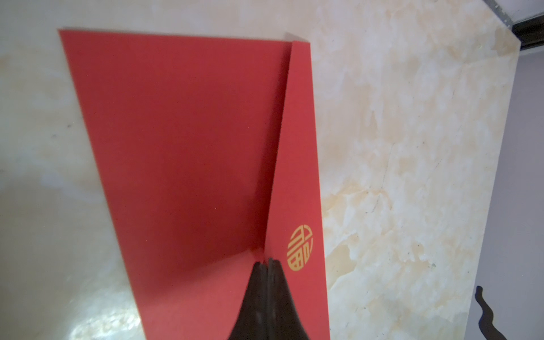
How far does point (70, 230) lie from the point of view of this shot in inches?
Answer: About 3.0 inches
Which is closer: the red envelope @ (191, 147), point (326, 52)?
Answer: The red envelope @ (191, 147)
Compare the depth of point (260, 72) and point (101, 121); which is closer to the camera?
Answer: Point (101, 121)
Give me the depth of point (218, 47). Give it in inches.
Answer: About 3.6 inches
From point (226, 137), how far is the red envelope @ (191, 147) in inches?
Answer: About 0.7 inches
What is the distance between the camera and point (145, 243) in inches?
Answer: About 3.5 inches
Give me the direct distance from point (145, 243) to point (326, 52). Give it in inches.
Answer: About 5.6 inches
